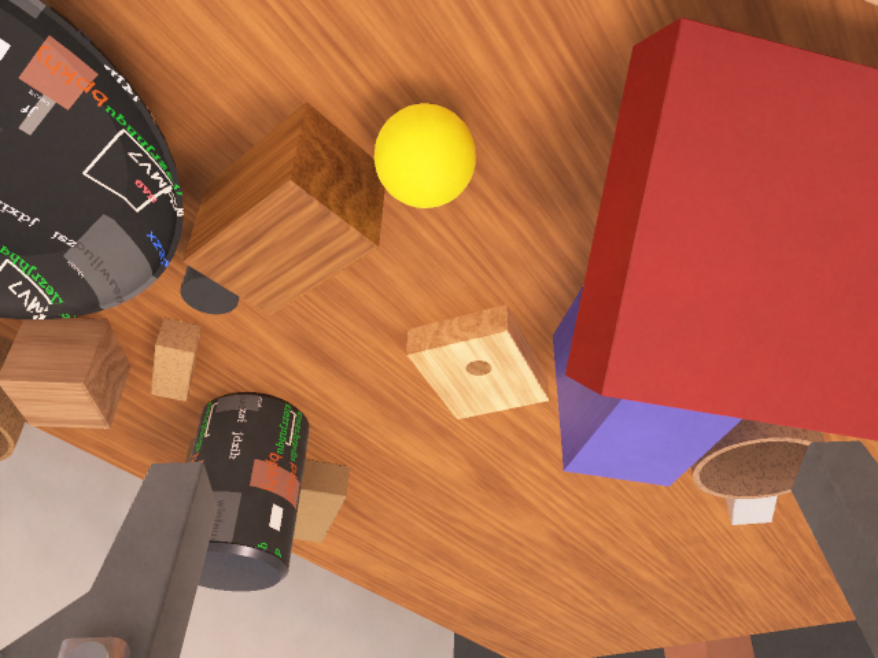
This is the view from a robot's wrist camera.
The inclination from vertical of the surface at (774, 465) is 2 degrees.
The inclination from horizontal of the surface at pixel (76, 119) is 0 degrees.
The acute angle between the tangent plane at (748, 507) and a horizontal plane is 0 degrees.
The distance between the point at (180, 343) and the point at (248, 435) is 79 mm.
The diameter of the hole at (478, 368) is 15 mm.
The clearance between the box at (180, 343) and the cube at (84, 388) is 17 mm.
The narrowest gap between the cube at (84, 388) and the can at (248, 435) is 55 mm.
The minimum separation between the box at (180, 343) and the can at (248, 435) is 24 mm.
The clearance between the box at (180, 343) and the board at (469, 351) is 122 mm.
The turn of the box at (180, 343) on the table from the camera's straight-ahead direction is 18 degrees.
